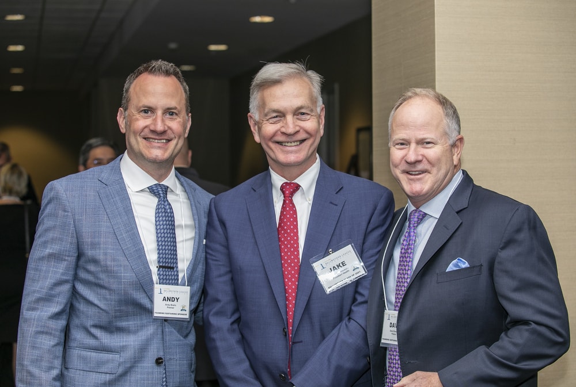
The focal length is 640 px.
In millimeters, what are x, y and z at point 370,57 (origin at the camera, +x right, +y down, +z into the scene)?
(1029, -1705, 7988)

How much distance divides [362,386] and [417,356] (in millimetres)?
385

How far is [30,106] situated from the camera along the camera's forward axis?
15.9 metres

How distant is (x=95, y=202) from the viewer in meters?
2.42

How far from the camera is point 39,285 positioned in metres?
2.31

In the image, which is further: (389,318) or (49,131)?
(49,131)

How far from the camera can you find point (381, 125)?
10.6ft

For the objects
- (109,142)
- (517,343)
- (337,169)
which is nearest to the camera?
(517,343)

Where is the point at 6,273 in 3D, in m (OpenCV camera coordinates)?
(-2.12, 0.60, 4.80)

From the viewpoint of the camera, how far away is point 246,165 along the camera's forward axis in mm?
12617

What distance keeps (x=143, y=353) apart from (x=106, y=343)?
0.14 meters

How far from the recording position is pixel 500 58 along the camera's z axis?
9.48 feet

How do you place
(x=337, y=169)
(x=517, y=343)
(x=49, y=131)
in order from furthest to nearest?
(x=49, y=131), (x=337, y=169), (x=517, y=343)

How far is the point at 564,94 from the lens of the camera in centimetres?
296

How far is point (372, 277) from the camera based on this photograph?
7.66 ft

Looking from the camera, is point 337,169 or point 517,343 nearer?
point 517,343

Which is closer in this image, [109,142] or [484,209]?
[484,209]

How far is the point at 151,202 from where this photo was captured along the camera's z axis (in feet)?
8.34

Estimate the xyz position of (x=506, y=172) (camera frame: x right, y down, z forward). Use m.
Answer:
(0.99, -0.10, 2.89)

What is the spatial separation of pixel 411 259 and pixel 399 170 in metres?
0.31

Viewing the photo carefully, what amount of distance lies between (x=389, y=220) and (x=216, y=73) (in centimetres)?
1094

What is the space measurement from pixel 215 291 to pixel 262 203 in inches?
15.3

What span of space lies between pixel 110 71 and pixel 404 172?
421 inches
